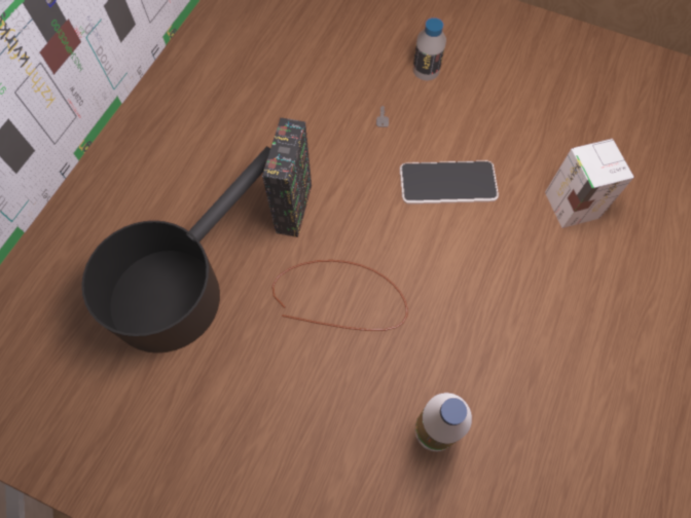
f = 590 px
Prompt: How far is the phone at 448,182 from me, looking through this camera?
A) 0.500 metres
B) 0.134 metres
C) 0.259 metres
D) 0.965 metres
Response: D

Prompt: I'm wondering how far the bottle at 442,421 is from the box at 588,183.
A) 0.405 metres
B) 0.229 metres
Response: A

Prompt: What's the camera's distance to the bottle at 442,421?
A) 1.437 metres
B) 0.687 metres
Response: B

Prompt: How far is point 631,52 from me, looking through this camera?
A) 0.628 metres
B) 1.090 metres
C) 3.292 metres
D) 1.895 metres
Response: B

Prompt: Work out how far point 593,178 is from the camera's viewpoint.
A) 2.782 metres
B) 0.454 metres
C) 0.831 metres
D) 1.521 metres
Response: C

